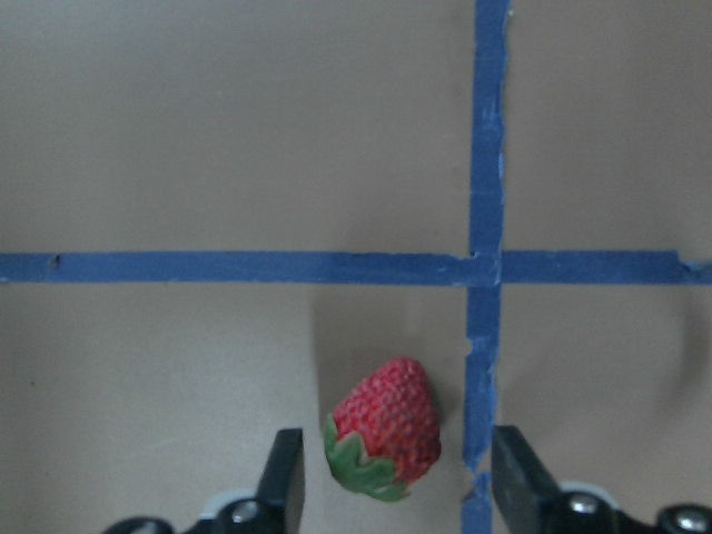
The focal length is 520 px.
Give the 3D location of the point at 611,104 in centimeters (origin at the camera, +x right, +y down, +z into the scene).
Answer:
(7.1, -4.6, 14.4)

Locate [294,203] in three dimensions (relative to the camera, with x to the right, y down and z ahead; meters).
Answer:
(-0.019, -0.020, 0.158)

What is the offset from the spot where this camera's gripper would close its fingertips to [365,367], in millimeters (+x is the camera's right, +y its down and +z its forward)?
(-10, -27, 0)

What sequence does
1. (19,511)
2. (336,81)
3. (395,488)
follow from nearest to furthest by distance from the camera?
1. (395,488)
2. (336,81)
3. (19,511)

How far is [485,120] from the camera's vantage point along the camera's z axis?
0.488ft

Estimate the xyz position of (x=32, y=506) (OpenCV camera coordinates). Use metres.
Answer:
(-0.115, 0.084, 0.181)

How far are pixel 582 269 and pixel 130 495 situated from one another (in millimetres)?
164

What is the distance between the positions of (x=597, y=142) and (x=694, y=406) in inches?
3.23

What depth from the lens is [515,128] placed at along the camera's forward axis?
0.486ft

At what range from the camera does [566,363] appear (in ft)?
0.503

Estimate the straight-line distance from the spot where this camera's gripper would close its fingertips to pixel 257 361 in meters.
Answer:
0.053

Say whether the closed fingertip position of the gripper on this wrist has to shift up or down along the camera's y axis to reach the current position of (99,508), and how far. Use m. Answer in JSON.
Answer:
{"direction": "down", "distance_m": 0.025}

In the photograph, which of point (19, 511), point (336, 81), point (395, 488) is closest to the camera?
point (395, 488)

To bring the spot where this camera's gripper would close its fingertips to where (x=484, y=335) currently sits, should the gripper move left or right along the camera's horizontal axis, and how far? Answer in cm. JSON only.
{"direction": "right", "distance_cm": 2.6}

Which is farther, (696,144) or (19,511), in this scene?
(19,511)

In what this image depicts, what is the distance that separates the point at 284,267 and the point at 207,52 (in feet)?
0.227

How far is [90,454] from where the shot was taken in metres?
0.176

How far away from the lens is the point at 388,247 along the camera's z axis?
0.511 feet

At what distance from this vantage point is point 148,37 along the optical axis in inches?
6.22

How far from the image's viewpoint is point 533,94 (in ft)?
0.480

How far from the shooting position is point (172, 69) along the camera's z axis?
0.519ft

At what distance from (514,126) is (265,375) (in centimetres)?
10.7

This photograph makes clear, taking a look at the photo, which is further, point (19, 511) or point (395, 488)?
point (19, 511)

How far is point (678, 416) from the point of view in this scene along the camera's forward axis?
151mm

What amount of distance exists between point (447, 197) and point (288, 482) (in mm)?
89

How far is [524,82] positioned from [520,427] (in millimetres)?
102

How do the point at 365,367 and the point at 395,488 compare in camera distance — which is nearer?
the point at 395,488
